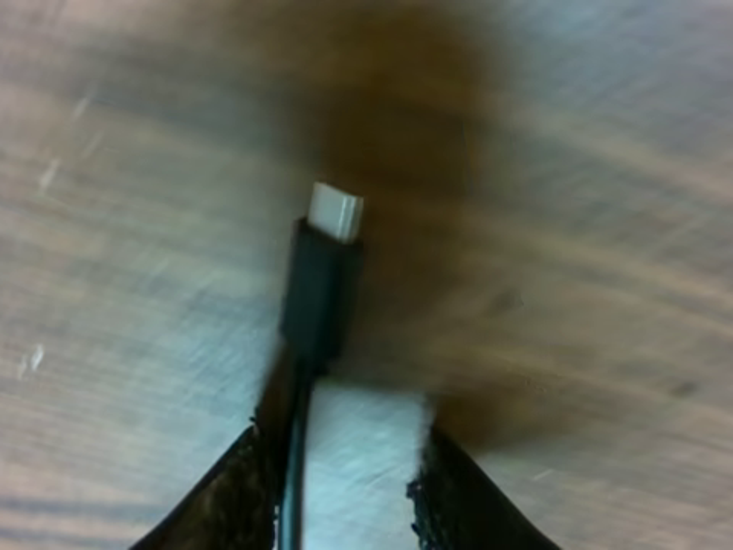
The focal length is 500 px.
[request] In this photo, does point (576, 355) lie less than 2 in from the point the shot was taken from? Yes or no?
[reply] no
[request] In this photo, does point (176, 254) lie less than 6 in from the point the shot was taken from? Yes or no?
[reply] yes
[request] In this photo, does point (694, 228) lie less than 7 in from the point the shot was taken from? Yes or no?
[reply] yes
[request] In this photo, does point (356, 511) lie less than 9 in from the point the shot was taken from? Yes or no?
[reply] yes
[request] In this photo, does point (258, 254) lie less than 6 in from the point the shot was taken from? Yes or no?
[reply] yes
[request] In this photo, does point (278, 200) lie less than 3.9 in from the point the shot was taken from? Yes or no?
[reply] yes
